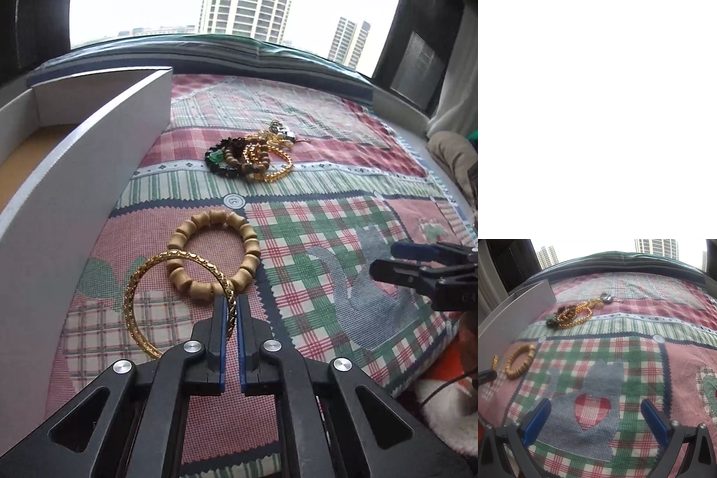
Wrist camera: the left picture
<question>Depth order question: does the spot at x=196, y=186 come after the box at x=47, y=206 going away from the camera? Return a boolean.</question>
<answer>True</answer>
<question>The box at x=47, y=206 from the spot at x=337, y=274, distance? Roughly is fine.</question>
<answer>Around 26 cm.</answer>
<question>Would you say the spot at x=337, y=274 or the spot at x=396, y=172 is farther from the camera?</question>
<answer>The spot at x=396, y=172.</answer>
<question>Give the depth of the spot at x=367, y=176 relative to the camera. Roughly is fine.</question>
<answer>Around 36 cm.</answer>
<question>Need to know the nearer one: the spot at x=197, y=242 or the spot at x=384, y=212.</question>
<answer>The spot at x=197, y=242.</answer>
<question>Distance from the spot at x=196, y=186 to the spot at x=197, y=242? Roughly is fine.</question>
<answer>Around 8 cm.</answer>
